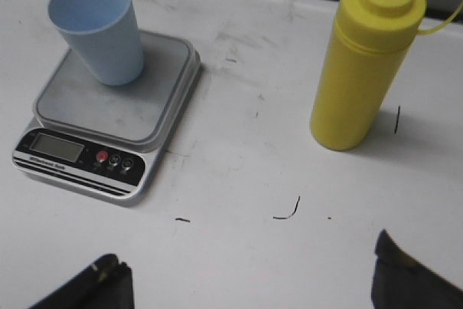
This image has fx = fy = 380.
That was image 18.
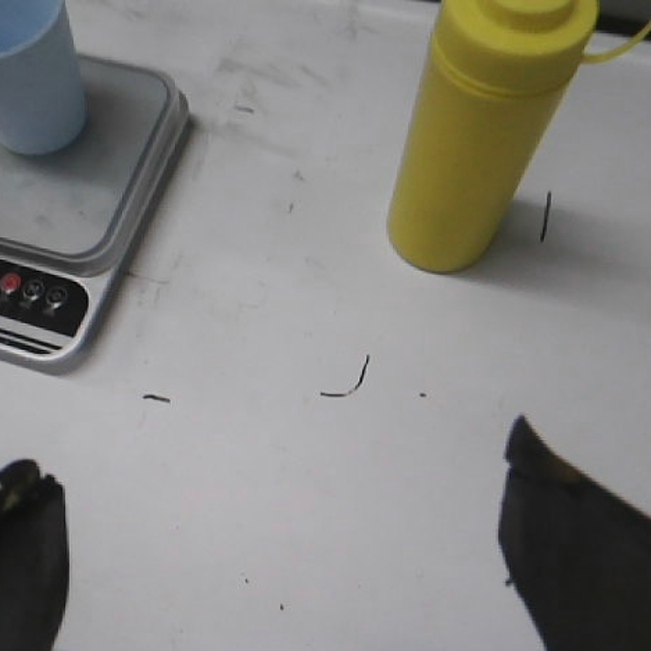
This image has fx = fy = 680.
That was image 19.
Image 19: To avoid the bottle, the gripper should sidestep left.
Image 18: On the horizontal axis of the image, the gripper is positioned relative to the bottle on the left.
